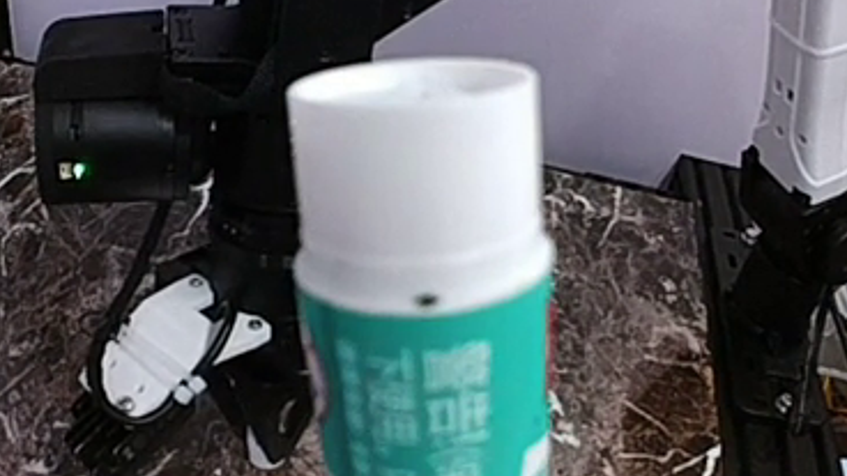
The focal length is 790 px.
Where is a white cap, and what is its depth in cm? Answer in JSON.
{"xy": [415, 150], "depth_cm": 4.8}
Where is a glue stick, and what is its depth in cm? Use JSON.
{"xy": [424, 260], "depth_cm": 5.0}
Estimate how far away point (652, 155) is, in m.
0.731
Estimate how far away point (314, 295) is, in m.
0.055
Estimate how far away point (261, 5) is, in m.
0.250
